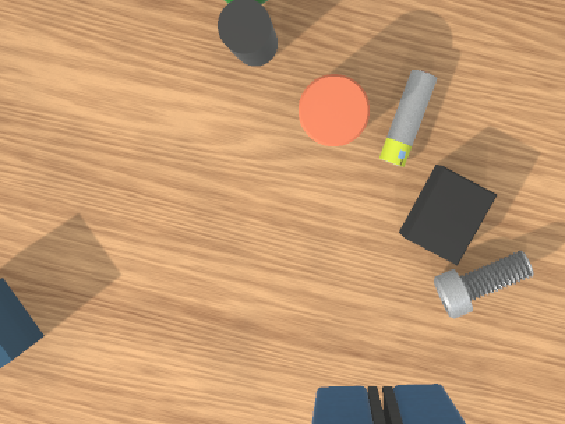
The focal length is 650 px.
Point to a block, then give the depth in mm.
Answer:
(447, 214), 334 mm

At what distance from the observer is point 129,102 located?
0.36 meters

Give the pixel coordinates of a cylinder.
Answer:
(334, 110)

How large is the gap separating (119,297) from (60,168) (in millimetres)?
80

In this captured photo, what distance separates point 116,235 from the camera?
367 mm

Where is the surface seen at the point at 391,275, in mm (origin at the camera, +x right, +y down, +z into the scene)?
(61, 36, 363)

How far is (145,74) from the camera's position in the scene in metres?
0.35

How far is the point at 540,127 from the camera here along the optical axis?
34.9 centimetres

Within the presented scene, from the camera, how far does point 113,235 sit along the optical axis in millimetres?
367

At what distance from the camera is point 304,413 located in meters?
0.38

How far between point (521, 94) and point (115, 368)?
0.902 feet

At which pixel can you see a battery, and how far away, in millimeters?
(408, 117), 338 millimeters

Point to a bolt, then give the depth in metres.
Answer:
[480, 282], 0.343 metres

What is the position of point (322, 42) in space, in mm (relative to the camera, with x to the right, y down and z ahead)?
(22, -91, 349)

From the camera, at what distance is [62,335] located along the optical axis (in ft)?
1.23

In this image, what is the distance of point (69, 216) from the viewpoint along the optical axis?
0.37 metres
